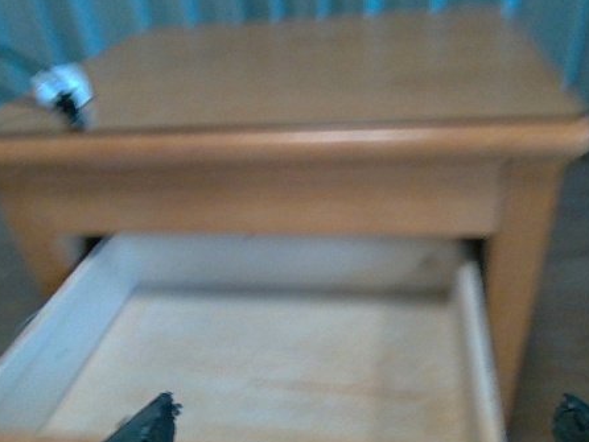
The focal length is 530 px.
Measuring the charger's sideways offset from the gripper along the camera's right-to-left axis, is it negative or positive? -> positive
If someone blew on the charger from the side facing away from the middle of the photo, which way would it drift in the image, left or right? -> right
